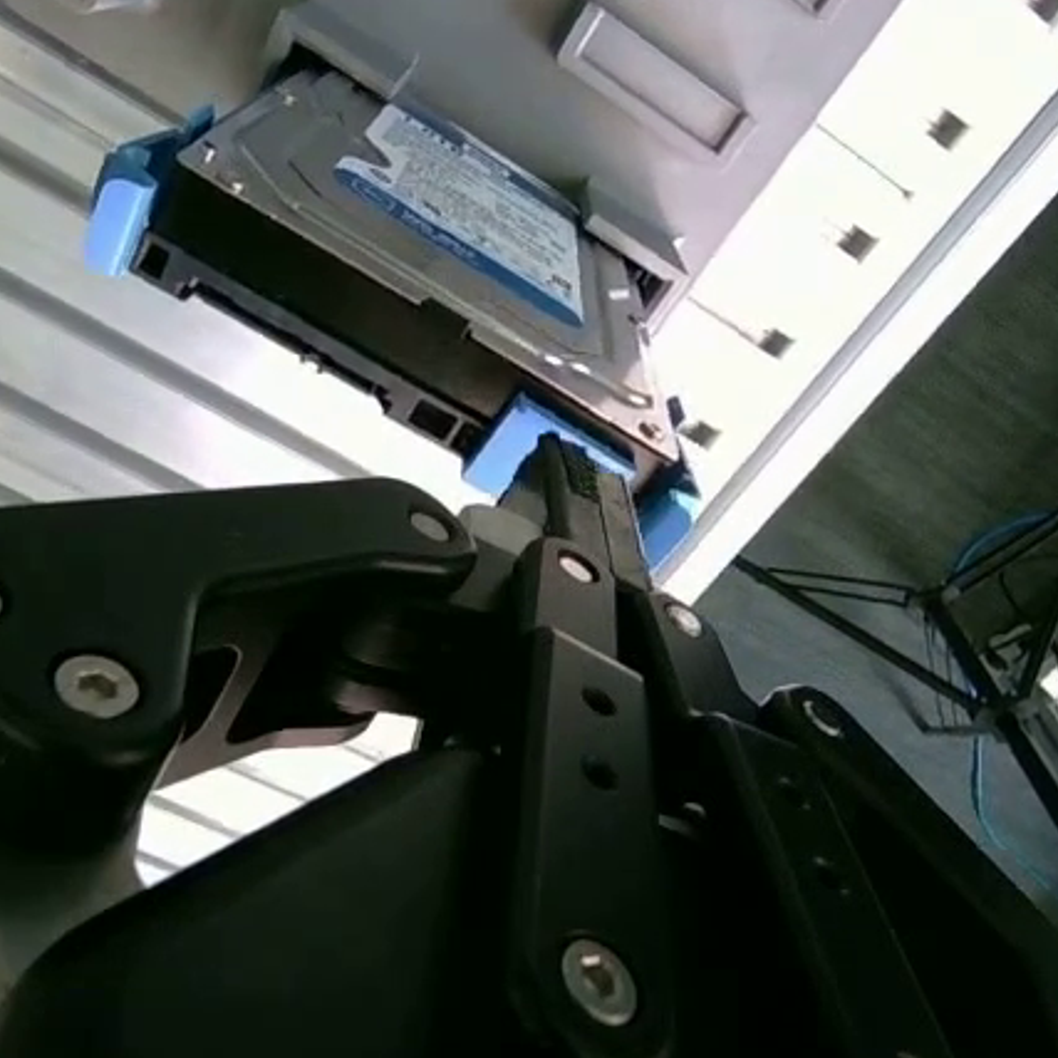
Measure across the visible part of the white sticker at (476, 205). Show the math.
True size ≈ 5.8 cm
Edges: (367, 135), (581, 273)
Apparent size = √((581 - 367)² + (273 - 135)²) = 255 px
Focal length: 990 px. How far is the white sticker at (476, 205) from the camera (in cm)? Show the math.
Depth = focal length · true size / apparent size = 990 · 5.8 / 255 = 22.5 cm
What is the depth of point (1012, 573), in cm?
125.7
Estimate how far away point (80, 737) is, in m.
0.071
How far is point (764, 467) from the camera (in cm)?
35.3
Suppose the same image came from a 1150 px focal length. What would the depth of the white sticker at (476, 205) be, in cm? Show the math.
Depth = focal length · true size / apparent size = 1150 · 5.8 / 255 = 26.2 cm
